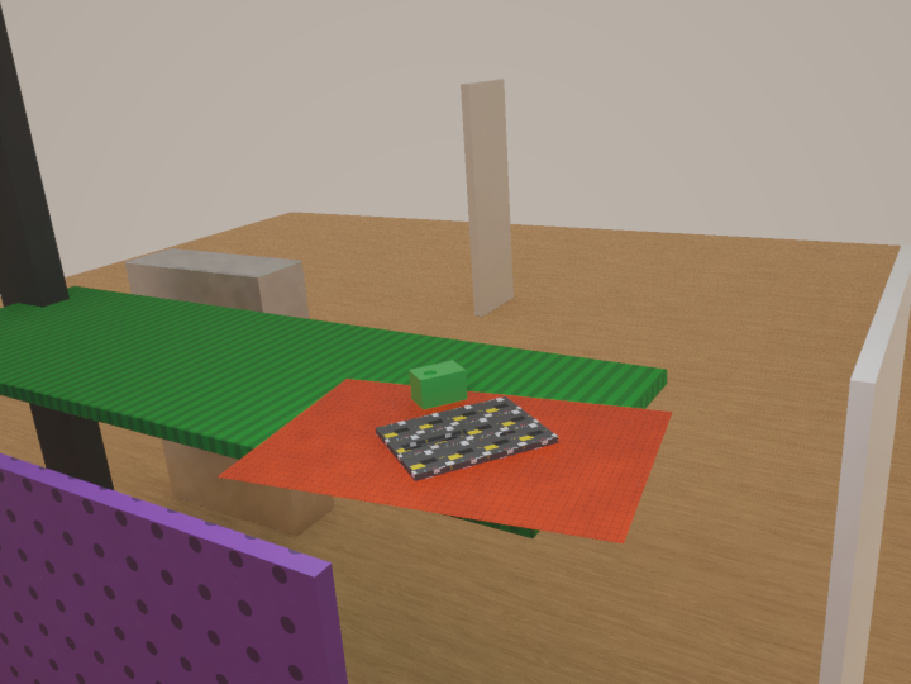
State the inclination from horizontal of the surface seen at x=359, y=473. 0 deg
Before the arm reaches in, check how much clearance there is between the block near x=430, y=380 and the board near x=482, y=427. 41 millimetres
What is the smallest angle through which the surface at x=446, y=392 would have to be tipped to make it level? 90 deg
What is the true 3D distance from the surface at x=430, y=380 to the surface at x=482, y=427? 133 millimetres
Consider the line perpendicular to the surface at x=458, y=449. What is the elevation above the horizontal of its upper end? 90 deg
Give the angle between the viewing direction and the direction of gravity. 70 deg
